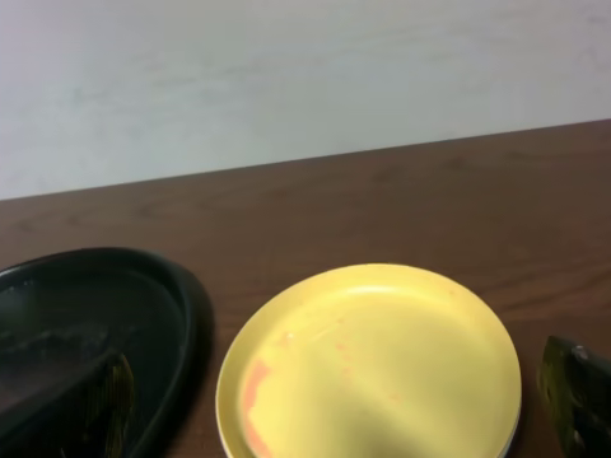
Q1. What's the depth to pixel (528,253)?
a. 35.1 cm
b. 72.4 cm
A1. a. 35.1 cm

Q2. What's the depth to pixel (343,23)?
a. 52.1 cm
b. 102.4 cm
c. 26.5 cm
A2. a. 52.1 cm

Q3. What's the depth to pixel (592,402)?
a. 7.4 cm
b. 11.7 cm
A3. a. 7.4 cm

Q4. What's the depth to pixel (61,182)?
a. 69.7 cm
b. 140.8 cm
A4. a. 69.7 cm

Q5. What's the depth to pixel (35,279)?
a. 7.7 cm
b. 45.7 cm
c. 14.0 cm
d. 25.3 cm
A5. b. 45.7 cm

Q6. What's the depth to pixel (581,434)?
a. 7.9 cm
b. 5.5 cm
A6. a. 7.9 cm

